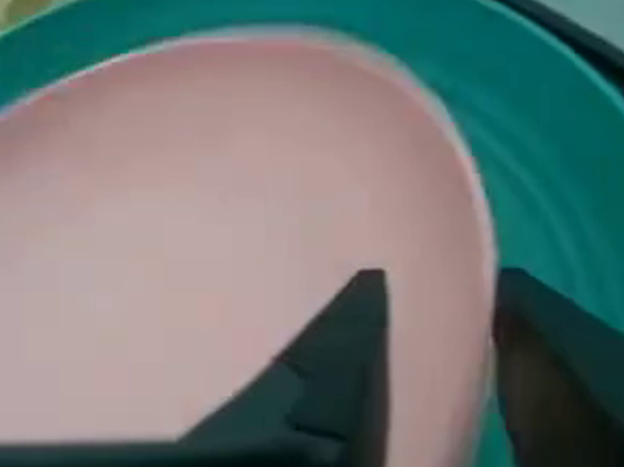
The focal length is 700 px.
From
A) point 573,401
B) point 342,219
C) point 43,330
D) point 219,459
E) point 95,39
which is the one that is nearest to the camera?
point 219,459

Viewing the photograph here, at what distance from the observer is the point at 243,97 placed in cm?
16.6

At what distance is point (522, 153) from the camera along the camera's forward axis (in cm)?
17.3

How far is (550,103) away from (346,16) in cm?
6.6

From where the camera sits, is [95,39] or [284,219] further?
[95,39]

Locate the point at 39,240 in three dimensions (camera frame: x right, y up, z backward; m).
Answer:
(-0.067, -0.002, -0.179)

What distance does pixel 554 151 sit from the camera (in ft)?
0.54

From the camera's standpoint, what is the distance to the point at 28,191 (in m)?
0.18

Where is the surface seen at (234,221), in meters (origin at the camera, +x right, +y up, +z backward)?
(-0.018, 0.003, -0.165)

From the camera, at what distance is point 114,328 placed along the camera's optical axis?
0.17 metres

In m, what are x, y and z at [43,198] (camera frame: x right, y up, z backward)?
(-0.067, 0.009, -0.181)

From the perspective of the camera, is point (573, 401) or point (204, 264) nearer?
point (573, 401)

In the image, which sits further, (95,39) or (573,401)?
(95,39)

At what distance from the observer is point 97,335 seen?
0.17 meters

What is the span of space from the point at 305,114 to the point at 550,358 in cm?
9.4

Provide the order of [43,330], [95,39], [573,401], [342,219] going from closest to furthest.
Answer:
[573,401] → [342,219] → [43,330] → [95,39]

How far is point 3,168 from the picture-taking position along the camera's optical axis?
18.4 centimetres

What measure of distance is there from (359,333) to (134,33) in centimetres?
16.2

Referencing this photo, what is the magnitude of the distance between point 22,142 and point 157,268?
0.169 feet

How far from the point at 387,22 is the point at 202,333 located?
9.9cm

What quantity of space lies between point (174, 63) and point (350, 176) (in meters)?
0.06

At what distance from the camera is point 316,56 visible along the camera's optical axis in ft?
0.51

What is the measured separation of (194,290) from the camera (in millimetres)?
165
